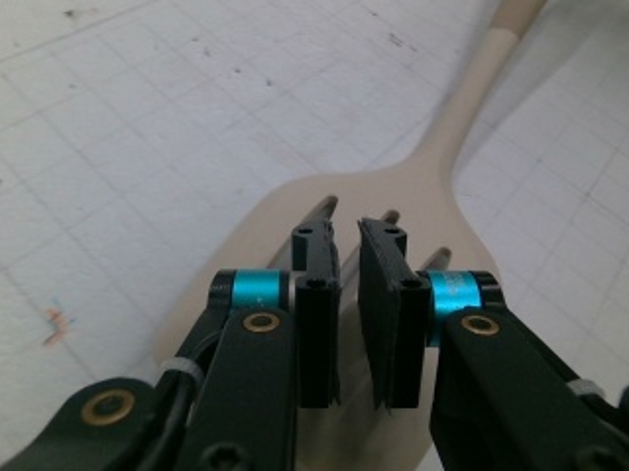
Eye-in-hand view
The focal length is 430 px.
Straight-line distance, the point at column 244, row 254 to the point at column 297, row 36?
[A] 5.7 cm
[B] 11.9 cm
[B]
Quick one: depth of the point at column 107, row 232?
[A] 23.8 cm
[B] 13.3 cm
[B]
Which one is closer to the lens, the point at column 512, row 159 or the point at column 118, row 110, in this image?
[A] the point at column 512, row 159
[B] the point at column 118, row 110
[B]
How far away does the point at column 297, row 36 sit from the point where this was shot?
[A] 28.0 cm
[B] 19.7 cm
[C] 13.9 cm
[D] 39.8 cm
[B]
